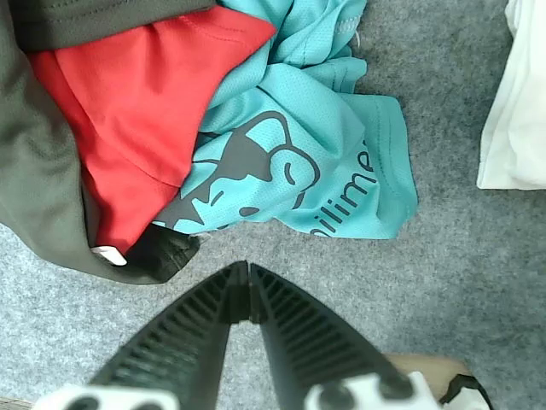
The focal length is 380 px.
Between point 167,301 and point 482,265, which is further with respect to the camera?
point 167,301

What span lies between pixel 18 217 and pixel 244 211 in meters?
0.110

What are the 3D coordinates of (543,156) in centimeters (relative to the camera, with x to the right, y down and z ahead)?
(13.2, -2.4, 18.6)

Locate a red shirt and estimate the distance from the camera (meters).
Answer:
(136,102), 0.177 meters

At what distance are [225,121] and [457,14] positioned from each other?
0.138 m

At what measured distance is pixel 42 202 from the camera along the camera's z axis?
0.183 metres

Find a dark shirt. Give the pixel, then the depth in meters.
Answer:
(43, 187), 0.181 meters

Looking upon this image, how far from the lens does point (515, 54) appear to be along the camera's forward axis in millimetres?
195

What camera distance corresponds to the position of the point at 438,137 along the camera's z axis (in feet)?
0.718

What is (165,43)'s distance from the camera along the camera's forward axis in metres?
0.183

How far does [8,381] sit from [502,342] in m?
0.341

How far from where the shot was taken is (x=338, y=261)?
238 mm

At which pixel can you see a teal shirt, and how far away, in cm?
[299,163], 18.0 cm

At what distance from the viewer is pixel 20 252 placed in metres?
0.267

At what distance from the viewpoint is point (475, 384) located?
239 millimetres

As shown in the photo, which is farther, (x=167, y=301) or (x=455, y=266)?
(x=167, y=301)

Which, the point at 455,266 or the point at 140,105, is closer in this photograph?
the point at 140,105

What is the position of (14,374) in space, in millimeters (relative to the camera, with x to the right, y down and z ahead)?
(-188, 123, 281)

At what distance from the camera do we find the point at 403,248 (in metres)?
0.232

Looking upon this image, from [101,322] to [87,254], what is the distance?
104 mm
